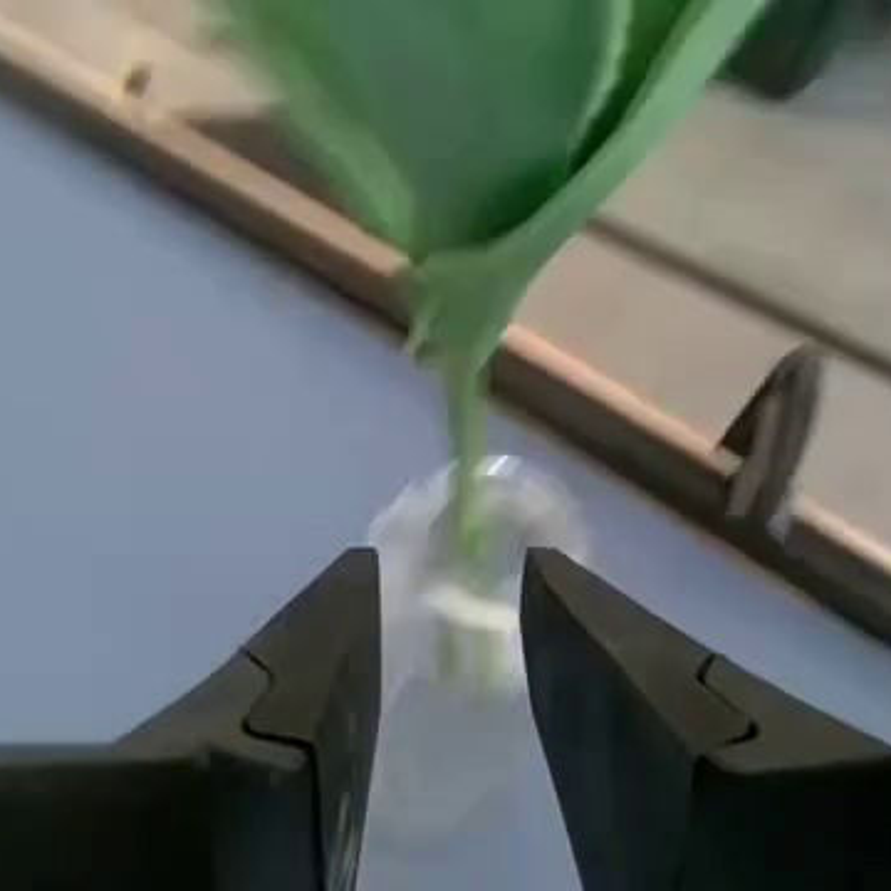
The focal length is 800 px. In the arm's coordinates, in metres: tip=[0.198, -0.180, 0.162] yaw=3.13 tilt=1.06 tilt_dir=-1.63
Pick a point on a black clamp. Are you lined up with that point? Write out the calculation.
Black clamp: at (773, 434)
Going straight down, the gripper lands at: (365, 872)
Error right in the picture ≈ 0.151 m
Error up in the picture ≈ 0.148 m
Picture right, in the arm's axes = (cos(yaw), sin(yaw)) = (cos(3.13), sin(3.13)) = (-1.000, 0.012)
Picture up, in the arm's axes = (-sin(yaw), cos(yaw)) = (-0.012, -1.000)
Move = error right · picture right + error up · picture up = 0.151 · (-1.000, 0.012) + 0.148 · (-0.012, -1.000) = (-0.153, -0.146) m
New position = tip + move = (0.198, -0.180) + (-0.153, -0.146) = (0.045, -0.326) m
Distance to move = √((-0.153)² + (-0.146)²) = 0.211 m
Lined up (within 0.02 m)? 0.211 ≥ 0.02, so no
